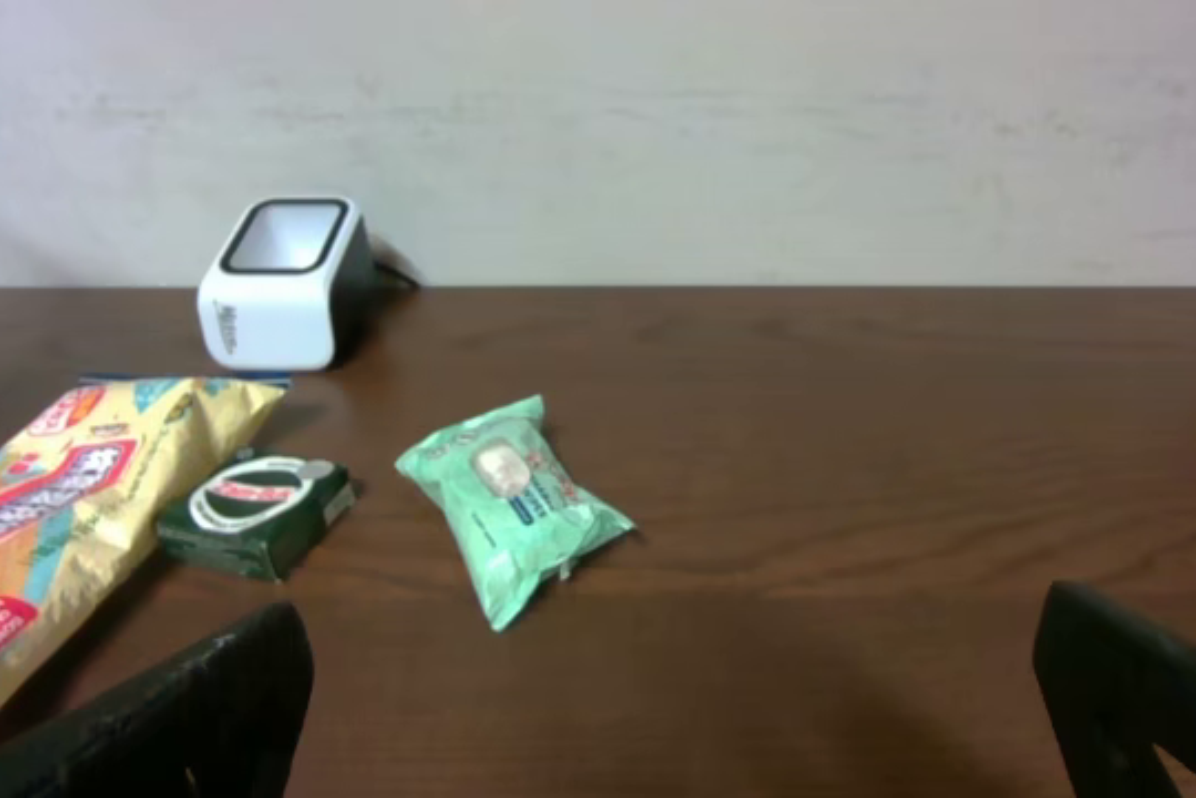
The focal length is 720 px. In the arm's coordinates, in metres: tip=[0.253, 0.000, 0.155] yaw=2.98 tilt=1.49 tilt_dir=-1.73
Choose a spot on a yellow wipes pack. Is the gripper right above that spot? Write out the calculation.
Yellow wipes pack: at (118, 451)
Where the gripper would land: below the image
Error right in the image ≈ -0.268 m
Error up in the image ≈ 0.226 m
Image right, in the arm's axes = (cos(yaw), sin(yaw)) = (cos(2.98), sin(2.98)) = (-0.987, 0.161)
Image up, in the arm's axes = (-sin(yaw), cos(yaw)) = (-0.161, -0.987)
Move = error right × image right + error up × image up = -0.268 × (-0.987, 0.161) + 0.226 × (-0.161, -0.987) = (0.228, -0.266) m
New position = tip + move = (0.253, 0.000) + (0.228, -0.266) = (0.481, -0.266) m
Distance to move = √(0.228² + (-0.266)²) = 0.350 m
Lined up (within 0.02 m)? 0.350 ≥ 0.02, so no
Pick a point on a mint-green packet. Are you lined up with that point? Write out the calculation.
Mint-green packet: at (526, 519)
Where the gripper would land: below the image
Error right in the image ≈ -0.059 m
Error up in the image ≈ 0.182 m
Image right, in the arm's axes = (cos(yaw), sin(yaw)) = (cos(2.98), sin(2.98)) = (-0.987, 0.161)
Image up, in the arm's axes = (-sin(yaw), cos(yaw)) = (-0.161, -0.987)
Move = error right × image right + error up × image up = -0.059 × (-0.987, 0.161) + 0.182 × (-0.161, -0.987) = (0.029, -0.189) m
New position = tip + move = (0.253, 0.000) + (0.029, -0.189) = (0.282, -0.189) m
Distance to move = √(0.029² + (-0.189)²) = 0.191 m
Lined up (within 0.02 m)? 0.191 ≥ 0.02, so no
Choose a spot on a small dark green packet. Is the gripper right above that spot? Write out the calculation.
Small dark green packet: at (246, 524)
Where the gripper would land: below the image
Error right in the image ≈ -0.184 m
Error up in the image ≈ 0.183 m
Image right, in the arm's axes = (cos(yaw), sin(yaw)) = (cos(2.98), sin(2.98)) = (-0.987, 0.161)
Image up, in the arm's axes = (-sin(yaw), cos(yaw)) = (-0.161, -0.987)
Move = error right × image right + error up × image up = -0.184 × (-0.987, 0.161) + 0.183 × (-0.161, -0.987) = (0.152, -0.210) m
New position = tip + move = (0.253, 0.000) + (0.152, -0.210) = (0.405, -0.210) m
Distance to move = √(0.152² + (-0.210)²) = 0.259 m
Lined up (within 0.02 m)? 0.259 ≥ 0.02, so no
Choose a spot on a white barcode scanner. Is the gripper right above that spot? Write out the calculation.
White barcode scanner: at (286, 289)
Where the gripper would land: below the image
Error right in the image ≈ -0.240 m
Error up in the image ≈ 0.368 m
Image right, in the arm's axes = (cos(yaw), sin(yaw)) = (cos(2.98), sin(2.98)) = (-0.987, 0.161)
Image up, in the arm's axes = (-sin(yaw), cos(yaw)) = (-0.161, -0.987)
Move = error right × image right + error up × image up = -0.240 × (-0.987, 0.161) + 0.368 × (-0.161, -0.987) = (0.178, -0.402) m
New position = tip + move = (0.253, 0.000) + (0.178, -0.402) = (0.431, -0.402) m
Distance to move = √(0.178² + (-0.402)²) = 0.440 m
Lined up (within 0.02 m)? 0.440 ≥ 0.02, so no
